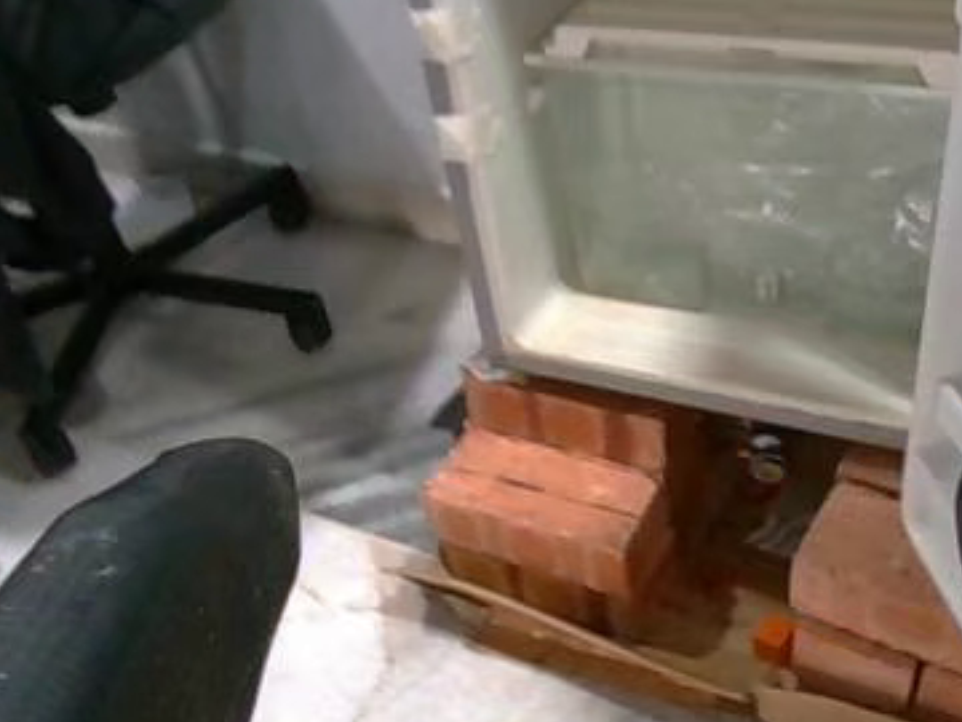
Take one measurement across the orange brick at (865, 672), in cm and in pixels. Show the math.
Real size ~ 9.3 cm
Endpoints: (794, 653), (915, 686)
Apparent size = sqrt((915 - 794)**2 + (686 - 653)**2) = 125 px
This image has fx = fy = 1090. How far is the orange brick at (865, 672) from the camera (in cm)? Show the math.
Distance = focal length * real size / apparent size = 1090 * 9.3 / 125 = 81.1 cm
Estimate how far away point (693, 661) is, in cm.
97.1
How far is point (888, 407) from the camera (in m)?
0.84
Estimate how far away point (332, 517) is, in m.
1.18
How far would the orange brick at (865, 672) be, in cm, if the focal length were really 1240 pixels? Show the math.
Distance = focal length * real size / apparent size = 1240 * 9.3 / 125 = 92.3 cm
